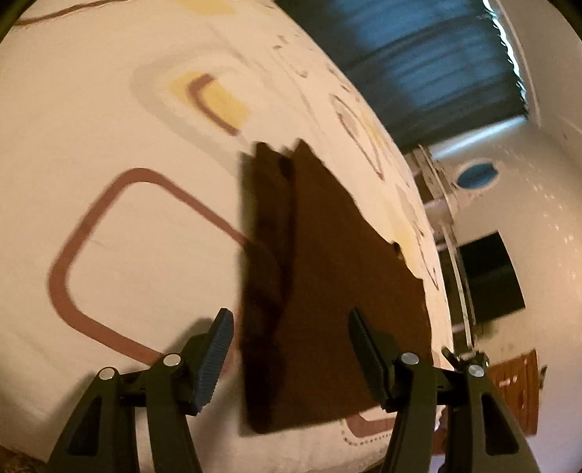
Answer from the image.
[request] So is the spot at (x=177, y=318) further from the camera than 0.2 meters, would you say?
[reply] No
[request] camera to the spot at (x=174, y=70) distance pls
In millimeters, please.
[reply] Somewhere near 165 millimeters.
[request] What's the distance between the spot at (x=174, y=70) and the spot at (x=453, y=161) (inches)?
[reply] Approximately 148.7 inches.
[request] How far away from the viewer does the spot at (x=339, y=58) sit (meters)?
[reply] Close to 2.249 meters.
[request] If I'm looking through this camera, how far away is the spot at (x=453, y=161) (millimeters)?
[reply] The depth is 2803 millimeters.
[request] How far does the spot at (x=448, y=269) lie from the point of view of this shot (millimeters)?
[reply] The depth is 1961 millimeters.
